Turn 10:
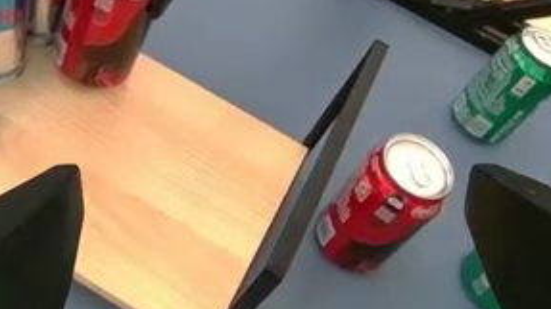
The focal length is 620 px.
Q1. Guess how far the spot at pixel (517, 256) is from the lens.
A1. 0.097 m

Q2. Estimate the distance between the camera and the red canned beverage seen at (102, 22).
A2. 0.416 m

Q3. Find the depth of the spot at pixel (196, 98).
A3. 0.528 m

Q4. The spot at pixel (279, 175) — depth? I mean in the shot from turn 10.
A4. 0.520 m

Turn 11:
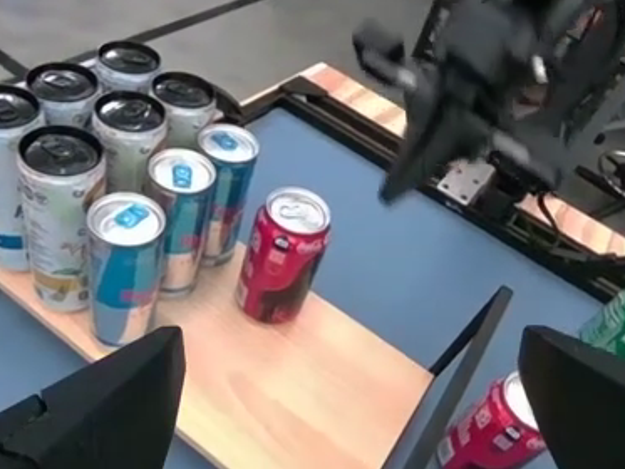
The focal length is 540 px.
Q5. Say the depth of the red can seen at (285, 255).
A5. 0.448 m

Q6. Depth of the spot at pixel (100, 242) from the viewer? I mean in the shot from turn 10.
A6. 0.431 m

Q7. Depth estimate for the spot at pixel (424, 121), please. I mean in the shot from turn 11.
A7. 0.397 m

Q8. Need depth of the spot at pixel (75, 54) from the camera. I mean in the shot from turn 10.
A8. 0.447 m

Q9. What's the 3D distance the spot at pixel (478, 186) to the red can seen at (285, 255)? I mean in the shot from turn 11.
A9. 0.443 m

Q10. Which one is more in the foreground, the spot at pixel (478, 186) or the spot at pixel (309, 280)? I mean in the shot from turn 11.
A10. The spot at pixel (309, 280)

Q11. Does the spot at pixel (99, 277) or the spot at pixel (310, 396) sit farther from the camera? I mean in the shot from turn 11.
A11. The spot at pixel (310, 396)

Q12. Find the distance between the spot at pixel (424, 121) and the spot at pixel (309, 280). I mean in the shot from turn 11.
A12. 0.173 m

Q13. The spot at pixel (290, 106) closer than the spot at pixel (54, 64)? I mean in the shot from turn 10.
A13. No

